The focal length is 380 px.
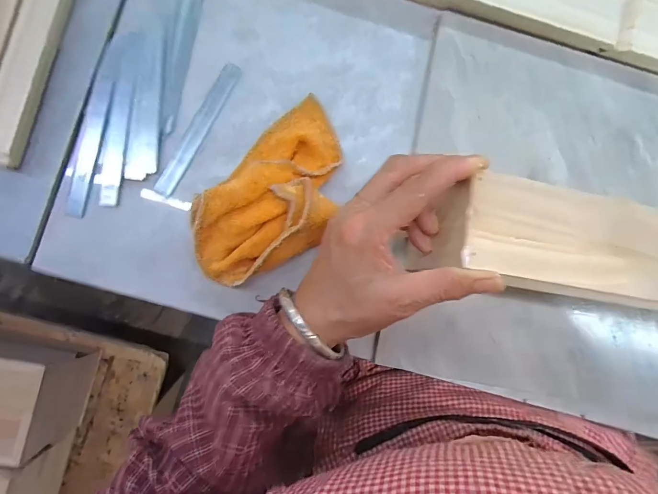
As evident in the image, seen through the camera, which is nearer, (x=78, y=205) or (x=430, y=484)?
(x=430, y=484)

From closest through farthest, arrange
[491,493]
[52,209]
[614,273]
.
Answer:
[491,493] → [614,273] → [52,209]

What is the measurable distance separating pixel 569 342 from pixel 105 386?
1.795 ft

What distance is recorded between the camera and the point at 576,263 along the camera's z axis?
226 mm

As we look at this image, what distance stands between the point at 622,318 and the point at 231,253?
13.15 inches

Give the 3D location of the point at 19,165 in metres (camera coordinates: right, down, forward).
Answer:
(-0.221, -0.058, 0.274)

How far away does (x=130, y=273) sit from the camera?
29.6 centimetres

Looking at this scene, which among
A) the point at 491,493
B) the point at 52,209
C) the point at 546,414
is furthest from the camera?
the point at 546,414

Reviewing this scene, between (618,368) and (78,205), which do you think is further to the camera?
(618,368)

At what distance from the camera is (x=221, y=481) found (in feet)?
0.68

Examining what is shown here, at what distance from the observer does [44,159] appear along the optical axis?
28.2cm

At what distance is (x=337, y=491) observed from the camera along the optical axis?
17.6 centimetres

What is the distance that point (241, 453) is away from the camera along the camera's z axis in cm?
21.0

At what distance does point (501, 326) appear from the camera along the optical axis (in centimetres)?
31.9

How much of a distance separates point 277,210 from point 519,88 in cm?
23.2

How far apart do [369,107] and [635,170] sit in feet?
0.81

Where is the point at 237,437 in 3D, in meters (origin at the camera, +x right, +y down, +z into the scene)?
(-0.049, 0.102, 0.207)

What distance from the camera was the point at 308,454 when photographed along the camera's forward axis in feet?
1.01

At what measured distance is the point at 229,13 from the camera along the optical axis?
0.31m

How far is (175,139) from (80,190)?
7.9cm

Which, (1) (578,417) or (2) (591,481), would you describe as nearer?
(2) (591,481)

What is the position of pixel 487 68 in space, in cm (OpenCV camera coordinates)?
(13.5, -15.1, 32.6)

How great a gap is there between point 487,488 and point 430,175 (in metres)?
0.15
